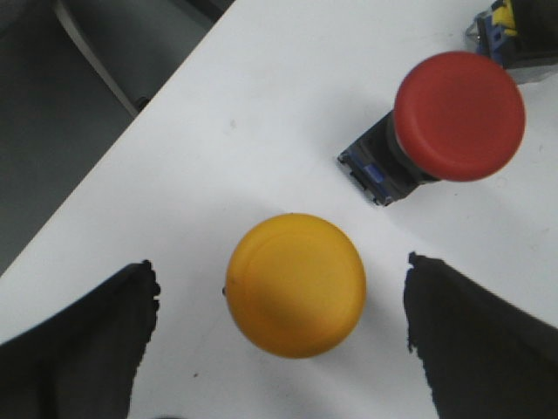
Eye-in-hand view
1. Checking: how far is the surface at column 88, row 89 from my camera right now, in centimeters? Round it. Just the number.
107
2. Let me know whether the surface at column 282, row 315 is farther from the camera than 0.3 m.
No
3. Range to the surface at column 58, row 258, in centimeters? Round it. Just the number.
18
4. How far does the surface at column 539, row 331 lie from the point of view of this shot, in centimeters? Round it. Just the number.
7
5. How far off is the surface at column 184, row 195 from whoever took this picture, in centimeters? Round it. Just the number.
19
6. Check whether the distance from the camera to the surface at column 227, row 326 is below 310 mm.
Yes
